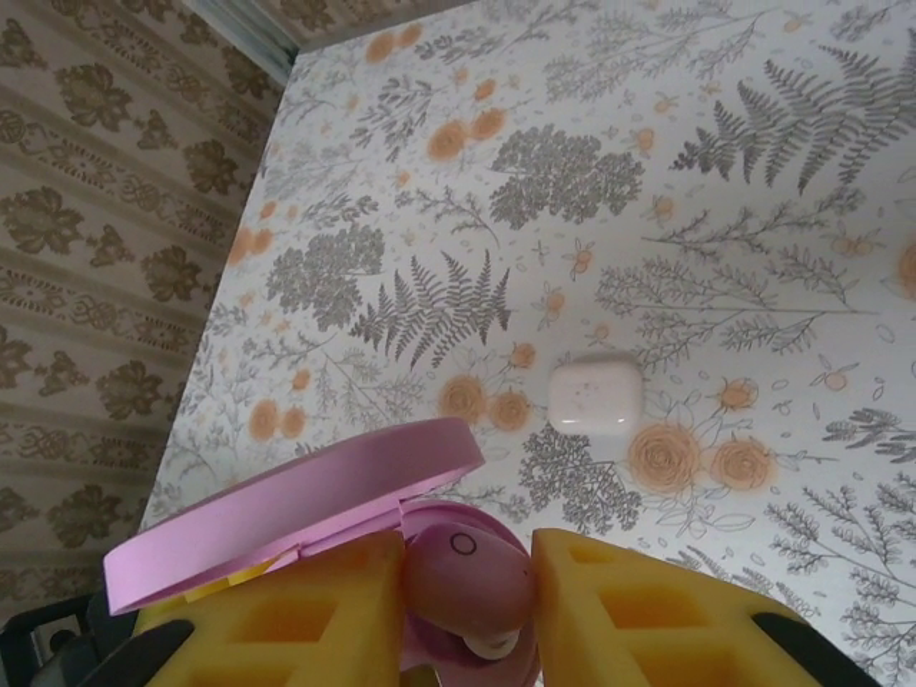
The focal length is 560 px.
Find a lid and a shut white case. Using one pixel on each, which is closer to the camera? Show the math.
Lid: pixel (302, 507), depth ≈ 6.9 cm
Shut white case: pixel (597, 395), depth ≈ 33.6 cm
Depths: 6.9 < 33.6
Closer to the camera: lid
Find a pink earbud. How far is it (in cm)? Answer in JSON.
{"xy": [460, 581], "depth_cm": 8.3}
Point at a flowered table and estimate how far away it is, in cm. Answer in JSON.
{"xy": [687, 173], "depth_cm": 36.8}
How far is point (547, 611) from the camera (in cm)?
8.0
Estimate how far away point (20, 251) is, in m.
0.535
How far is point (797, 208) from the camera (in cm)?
32.5
